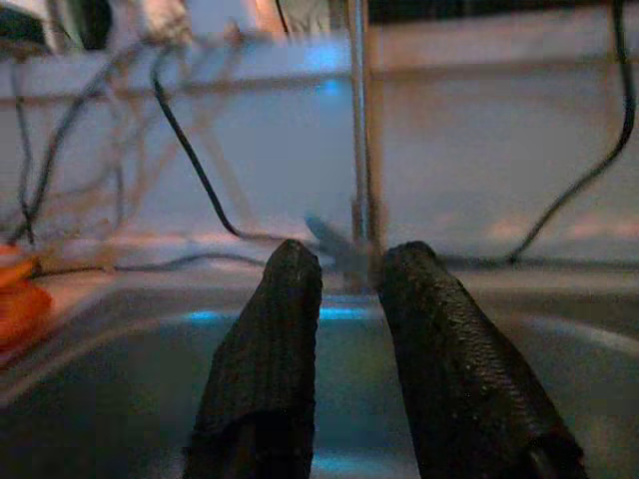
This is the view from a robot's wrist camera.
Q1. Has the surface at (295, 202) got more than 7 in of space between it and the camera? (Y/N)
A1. Y

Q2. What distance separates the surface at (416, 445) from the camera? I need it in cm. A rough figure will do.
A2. 7 cm

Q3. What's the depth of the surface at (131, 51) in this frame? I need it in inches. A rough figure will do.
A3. 15 in

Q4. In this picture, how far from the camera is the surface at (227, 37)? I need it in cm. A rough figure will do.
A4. 36 cm

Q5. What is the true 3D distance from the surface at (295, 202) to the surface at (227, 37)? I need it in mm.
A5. 170 mm

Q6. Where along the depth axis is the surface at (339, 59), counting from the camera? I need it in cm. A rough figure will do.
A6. 36 cm

